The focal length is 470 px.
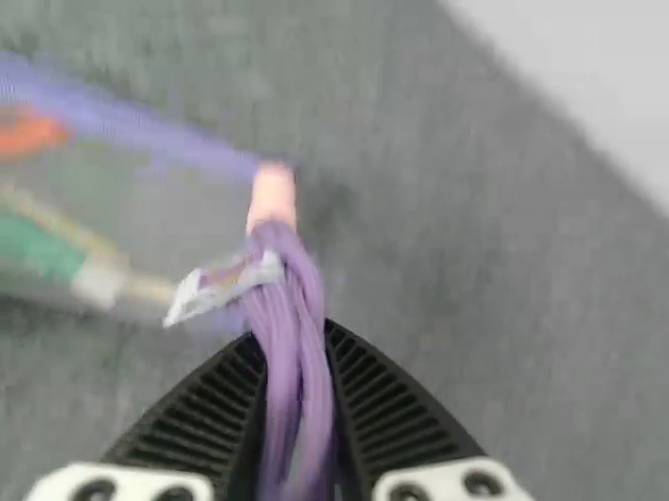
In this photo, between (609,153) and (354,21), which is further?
(609,153)

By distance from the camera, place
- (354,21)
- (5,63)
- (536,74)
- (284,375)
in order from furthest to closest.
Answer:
(536,74) → (354,21) → (5,63) → (284,375)

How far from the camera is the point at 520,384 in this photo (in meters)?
0.358

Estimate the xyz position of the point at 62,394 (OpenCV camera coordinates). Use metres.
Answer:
(-0.156, 0.079, 0.261)

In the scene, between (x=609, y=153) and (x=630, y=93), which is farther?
(x=609, y=153)

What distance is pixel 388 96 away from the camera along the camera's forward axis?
348mm

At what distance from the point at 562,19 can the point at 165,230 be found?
309 mm

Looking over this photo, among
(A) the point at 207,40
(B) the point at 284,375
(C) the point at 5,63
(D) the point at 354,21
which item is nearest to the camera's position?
(B) the point at 284,375

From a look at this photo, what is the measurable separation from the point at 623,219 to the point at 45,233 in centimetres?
43.2

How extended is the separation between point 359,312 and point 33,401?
7.66 inches

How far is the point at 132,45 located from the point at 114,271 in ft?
0.460

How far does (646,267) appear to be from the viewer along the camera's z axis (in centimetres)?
41.0

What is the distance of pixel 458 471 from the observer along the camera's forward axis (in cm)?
7.3

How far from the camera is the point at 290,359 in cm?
10.5

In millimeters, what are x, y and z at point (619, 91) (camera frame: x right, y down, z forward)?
(209, -122, 360)

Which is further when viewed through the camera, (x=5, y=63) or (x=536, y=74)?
(x=536, y=74)

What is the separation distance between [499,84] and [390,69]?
0.314ft

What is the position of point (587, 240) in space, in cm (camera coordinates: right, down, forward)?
(20.2, -0.9, 39.3)

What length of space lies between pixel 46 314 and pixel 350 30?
27.1 cm

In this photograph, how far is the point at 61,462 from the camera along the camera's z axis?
25.8 cm

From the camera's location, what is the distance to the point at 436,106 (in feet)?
1.182

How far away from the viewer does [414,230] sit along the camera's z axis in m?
0.343

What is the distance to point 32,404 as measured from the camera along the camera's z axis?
0.256 meters
